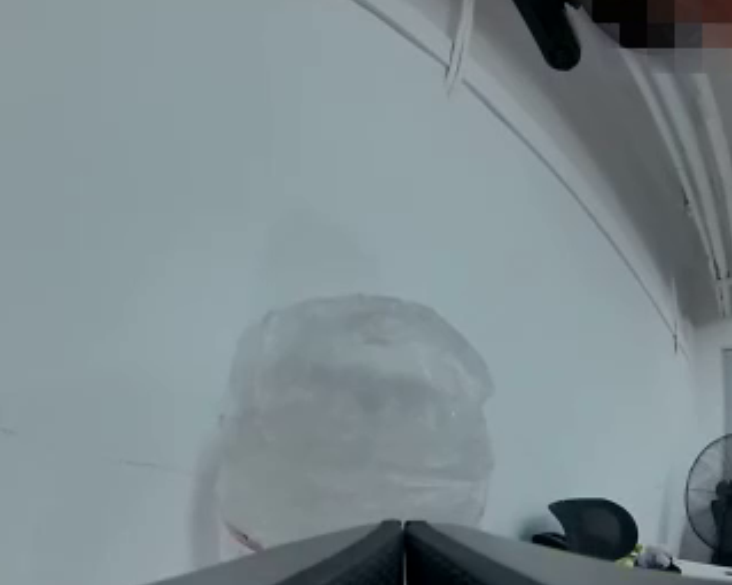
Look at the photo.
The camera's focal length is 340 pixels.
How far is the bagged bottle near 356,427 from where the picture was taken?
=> 220 mm
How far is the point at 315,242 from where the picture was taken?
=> 505 mm
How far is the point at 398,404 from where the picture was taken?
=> 233 mm
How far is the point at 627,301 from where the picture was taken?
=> 1285 mm
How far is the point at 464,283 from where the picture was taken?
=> 667 mm
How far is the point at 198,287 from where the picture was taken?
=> 396 mm
